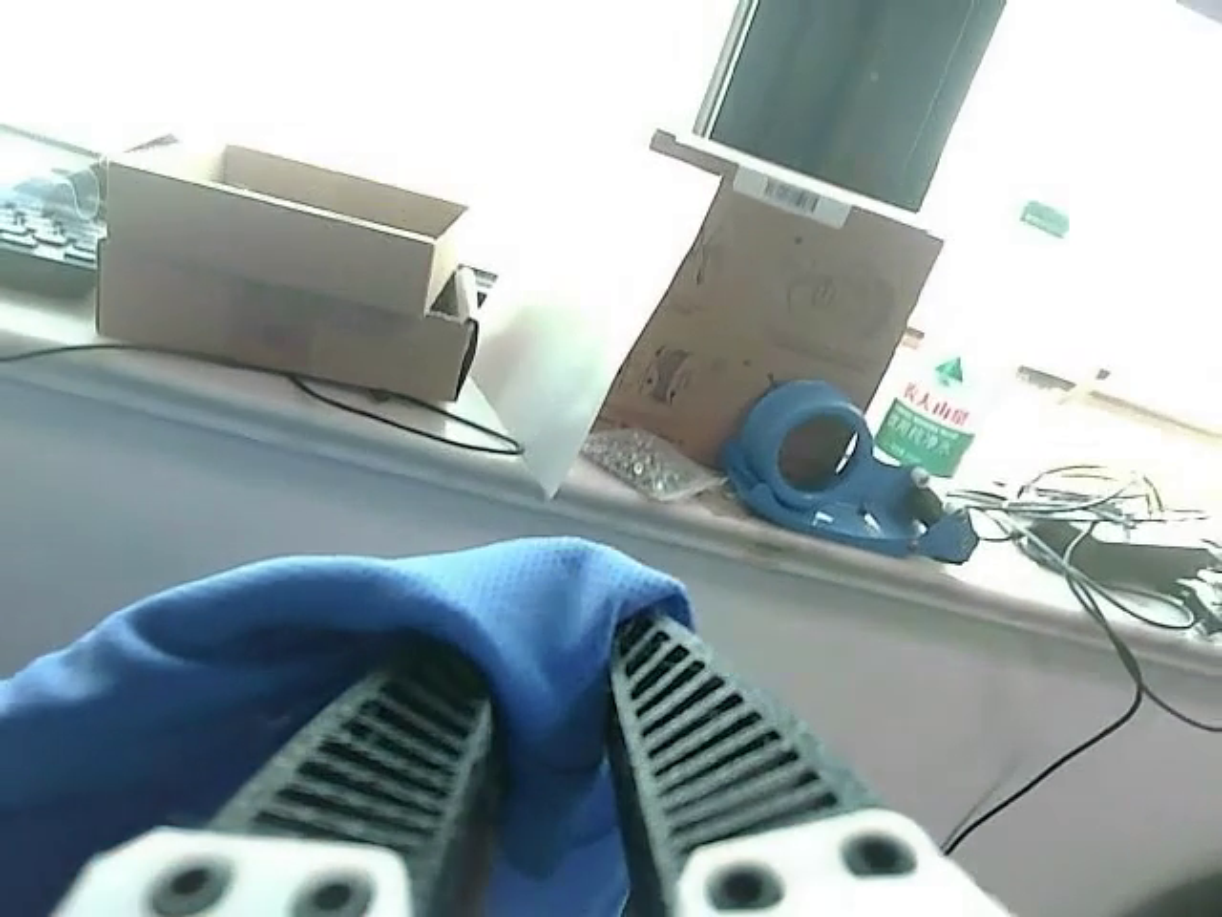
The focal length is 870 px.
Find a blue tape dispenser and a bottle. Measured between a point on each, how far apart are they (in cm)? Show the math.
Blue tape dispenser: pixel (841, 469), depth: about 62.5 cm
Bottle: pixel (940, 426), depth: about 63.6 cm
Gap in the image plane: about 8.1 cm
Depth gap = 63.6 - 62.5 = 1.1 cm
Straight-line distance = sqrt(gap in the image plane^2 + depth gap^2) = sqrt(8.1^2 + 1.1^2) = 8.2 cm
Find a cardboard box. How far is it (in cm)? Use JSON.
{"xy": [289, 251], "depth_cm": 42.8}
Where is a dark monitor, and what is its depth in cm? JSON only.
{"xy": [860, 86], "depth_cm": 74.3}
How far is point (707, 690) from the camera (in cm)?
10.1
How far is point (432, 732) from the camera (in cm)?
9.6
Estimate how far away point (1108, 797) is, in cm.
67.3
